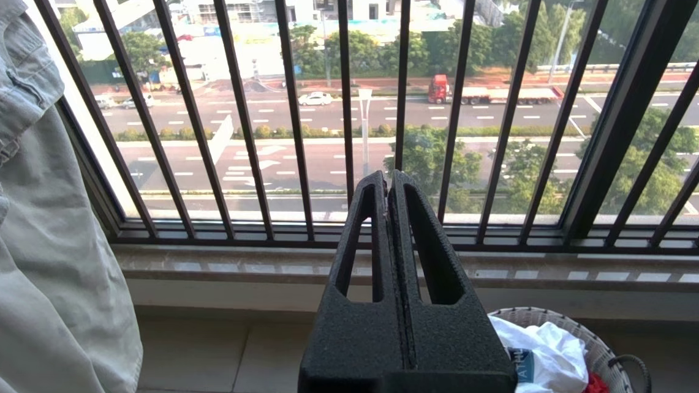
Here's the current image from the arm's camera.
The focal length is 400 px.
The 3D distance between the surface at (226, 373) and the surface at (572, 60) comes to 124.7 centimeters.
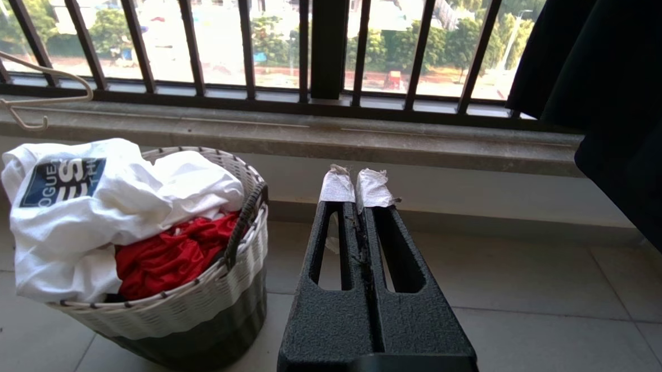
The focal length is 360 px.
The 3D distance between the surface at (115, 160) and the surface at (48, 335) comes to 50.8 centimeters.
